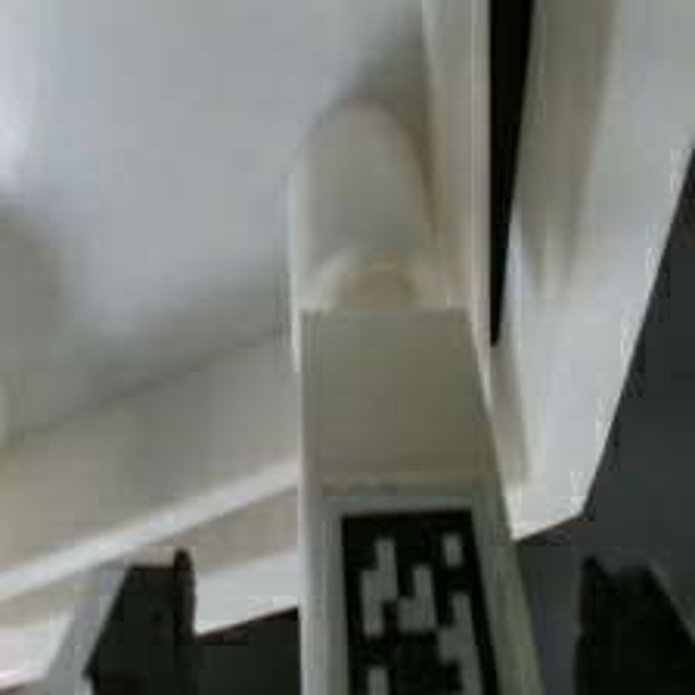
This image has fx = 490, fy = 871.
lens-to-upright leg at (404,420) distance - 7.9 cm.
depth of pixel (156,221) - 12.0 cm.
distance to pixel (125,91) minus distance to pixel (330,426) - 2.8 cm.
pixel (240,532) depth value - 14.7 cm.
